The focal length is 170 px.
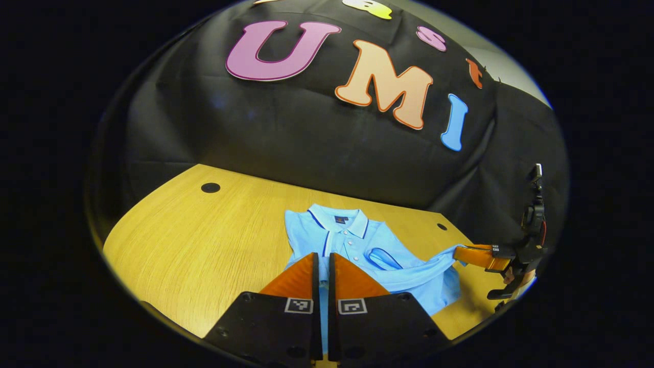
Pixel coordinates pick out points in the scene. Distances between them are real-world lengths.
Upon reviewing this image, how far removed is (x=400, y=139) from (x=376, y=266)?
43.2cm

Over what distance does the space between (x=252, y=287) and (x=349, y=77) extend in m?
0.568

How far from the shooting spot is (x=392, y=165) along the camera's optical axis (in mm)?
523

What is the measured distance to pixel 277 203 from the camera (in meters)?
0.411

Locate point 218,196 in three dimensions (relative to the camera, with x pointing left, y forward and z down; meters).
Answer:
(0.273, 0.352, 0.025)

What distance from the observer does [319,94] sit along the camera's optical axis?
1.257ft

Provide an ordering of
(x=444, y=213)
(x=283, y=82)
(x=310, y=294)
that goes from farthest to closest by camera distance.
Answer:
(x=444, y=213)
(x=283, y=82)
(x=310, y=294)

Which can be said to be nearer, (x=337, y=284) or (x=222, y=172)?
(x=337, y=284)

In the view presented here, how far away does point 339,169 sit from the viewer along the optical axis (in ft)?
1.681

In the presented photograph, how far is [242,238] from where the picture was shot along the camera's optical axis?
254mm

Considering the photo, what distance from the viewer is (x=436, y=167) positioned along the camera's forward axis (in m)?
0.541

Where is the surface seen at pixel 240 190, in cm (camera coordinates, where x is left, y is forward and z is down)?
(23.7, 41.0, 1.1)

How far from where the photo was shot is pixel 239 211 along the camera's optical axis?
0.329 m

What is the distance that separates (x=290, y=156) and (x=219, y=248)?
34.8 centimetres

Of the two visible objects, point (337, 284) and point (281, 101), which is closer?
point (337, 284)

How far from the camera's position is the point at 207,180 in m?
0.394

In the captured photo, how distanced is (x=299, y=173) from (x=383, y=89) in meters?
0.397

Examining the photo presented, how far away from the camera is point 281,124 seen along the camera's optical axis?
1.371 feet

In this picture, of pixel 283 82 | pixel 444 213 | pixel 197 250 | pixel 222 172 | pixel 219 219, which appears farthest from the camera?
pixel 444 213

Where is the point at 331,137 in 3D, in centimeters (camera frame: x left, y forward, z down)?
(-1.6, 45.5, -16.4)

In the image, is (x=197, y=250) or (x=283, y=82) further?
(x=283, y=82)

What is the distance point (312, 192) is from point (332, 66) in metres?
0.452

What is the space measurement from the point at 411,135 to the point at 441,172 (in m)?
0.242
